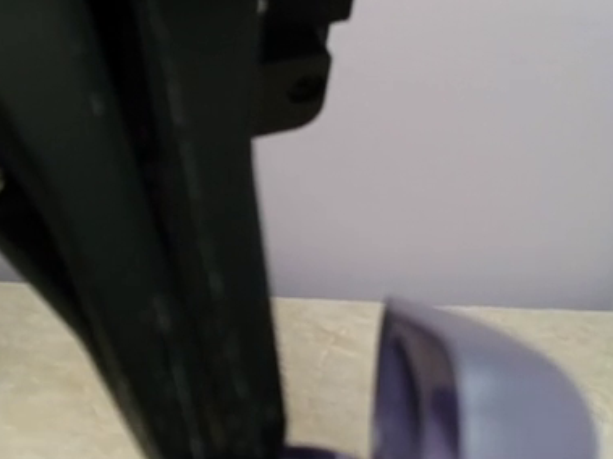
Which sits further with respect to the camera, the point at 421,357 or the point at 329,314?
the point at 329,314

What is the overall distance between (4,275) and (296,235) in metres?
0.292

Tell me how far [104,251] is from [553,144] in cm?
85.5

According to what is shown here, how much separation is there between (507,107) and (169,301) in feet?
2.659

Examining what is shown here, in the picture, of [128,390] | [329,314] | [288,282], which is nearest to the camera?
[128,390]

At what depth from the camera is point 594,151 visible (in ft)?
2.962

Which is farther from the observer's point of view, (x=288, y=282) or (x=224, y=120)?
(x=288, y=282)

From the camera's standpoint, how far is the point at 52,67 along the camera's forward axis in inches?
3.46

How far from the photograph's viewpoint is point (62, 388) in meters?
0.547

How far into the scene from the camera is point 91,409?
0.528m

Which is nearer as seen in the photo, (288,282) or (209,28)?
(209,28)

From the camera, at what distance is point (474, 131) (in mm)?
852

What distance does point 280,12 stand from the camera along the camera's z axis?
5.95 inches

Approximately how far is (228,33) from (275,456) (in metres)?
0.049

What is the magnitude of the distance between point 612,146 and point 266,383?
35.29 inches

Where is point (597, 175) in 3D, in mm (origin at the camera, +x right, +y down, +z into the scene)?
(330, -61, 913)

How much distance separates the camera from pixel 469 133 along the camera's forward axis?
33.51 inches

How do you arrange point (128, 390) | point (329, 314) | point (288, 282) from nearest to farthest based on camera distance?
point (128, 390)
point (329, 314)
point (288, 282)

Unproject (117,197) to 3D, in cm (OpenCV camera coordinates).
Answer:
(-2.1, -0.3, 8.8)

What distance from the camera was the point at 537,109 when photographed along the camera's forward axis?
0.865 meters

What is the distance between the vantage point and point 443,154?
2.788 feet

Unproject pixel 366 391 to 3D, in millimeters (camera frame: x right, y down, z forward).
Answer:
(46, 123, 622)
